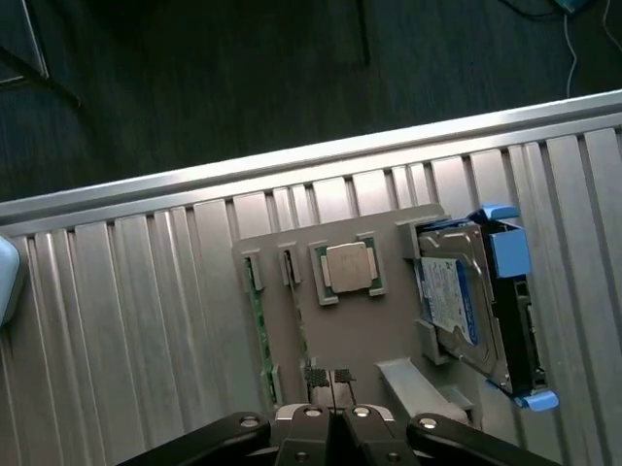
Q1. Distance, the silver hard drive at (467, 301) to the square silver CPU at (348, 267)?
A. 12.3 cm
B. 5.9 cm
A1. A.

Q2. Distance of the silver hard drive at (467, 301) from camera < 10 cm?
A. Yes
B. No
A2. B.

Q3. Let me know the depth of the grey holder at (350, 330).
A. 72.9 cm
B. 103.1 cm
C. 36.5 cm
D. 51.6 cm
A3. C.

